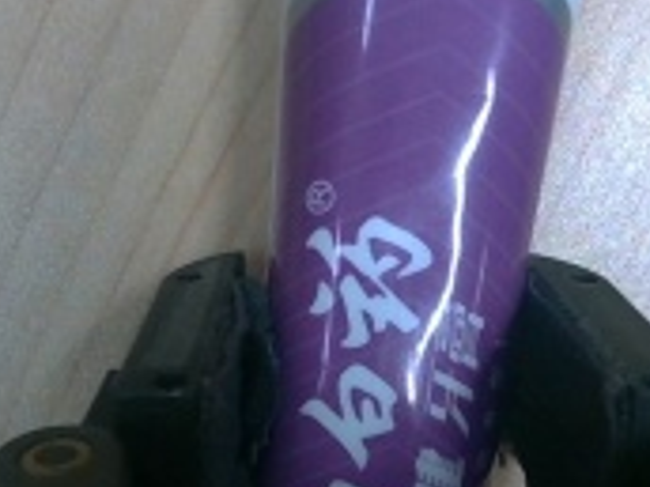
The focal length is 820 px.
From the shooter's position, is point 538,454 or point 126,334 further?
point 126,334

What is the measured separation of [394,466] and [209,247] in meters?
0.045

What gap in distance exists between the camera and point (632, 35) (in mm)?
108

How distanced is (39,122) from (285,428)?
5.6cm

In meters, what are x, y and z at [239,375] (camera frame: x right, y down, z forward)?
(-0.008, 0.013, 0.079)

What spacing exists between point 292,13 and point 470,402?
1.63 inches

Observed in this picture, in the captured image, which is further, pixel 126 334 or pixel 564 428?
pixel 126 334

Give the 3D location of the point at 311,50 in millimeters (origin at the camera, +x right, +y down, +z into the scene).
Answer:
(-1, -18, 79)

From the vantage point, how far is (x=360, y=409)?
0.242 feet

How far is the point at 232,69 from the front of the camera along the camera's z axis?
10.7 centimetres

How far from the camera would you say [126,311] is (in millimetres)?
107

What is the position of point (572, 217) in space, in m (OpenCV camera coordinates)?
(0.032, -0.003, 0.108)

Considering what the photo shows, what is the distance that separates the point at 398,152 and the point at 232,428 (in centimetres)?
3.0

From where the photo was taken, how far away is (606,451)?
68 mm

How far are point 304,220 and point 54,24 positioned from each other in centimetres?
5.0

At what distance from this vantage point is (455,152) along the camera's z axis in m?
0.076

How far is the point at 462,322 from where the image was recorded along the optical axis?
76mm

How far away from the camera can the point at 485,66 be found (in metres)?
0.076

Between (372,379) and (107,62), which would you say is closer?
(372,379)

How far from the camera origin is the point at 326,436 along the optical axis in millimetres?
74
